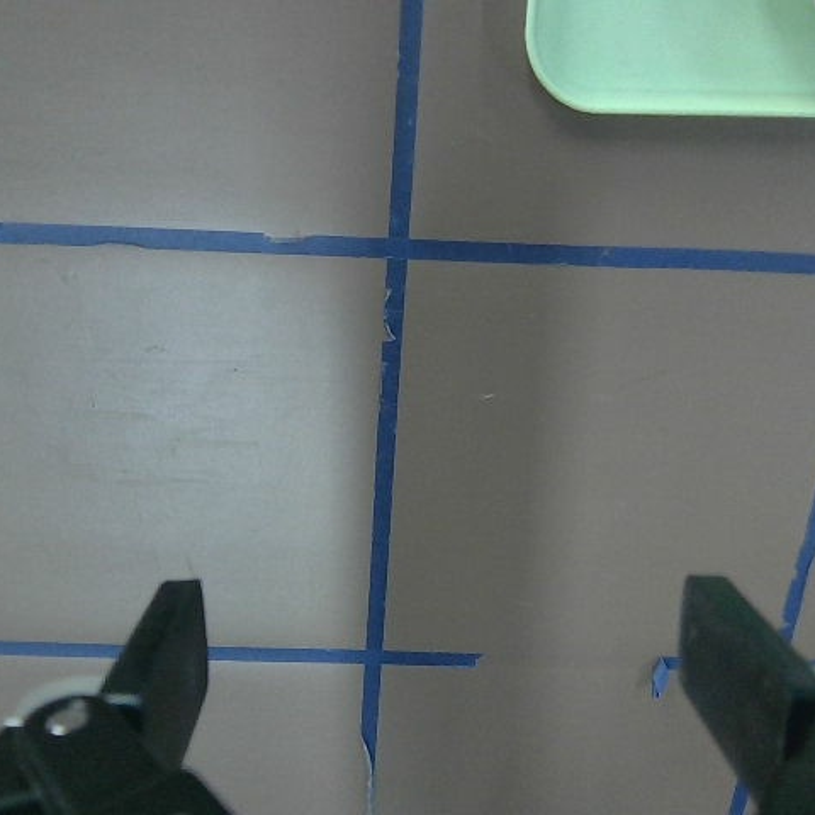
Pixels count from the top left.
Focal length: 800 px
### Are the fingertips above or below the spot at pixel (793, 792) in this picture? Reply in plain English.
In the picture, the fingertips are above the spot at pixel (793, 792).

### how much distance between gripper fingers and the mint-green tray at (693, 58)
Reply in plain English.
The fingertips are 11.8 inches from the mint-green tray.

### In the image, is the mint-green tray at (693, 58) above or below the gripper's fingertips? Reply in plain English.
In the image, the mint-green tray at (693, 58) is above the gripper's fingertips.

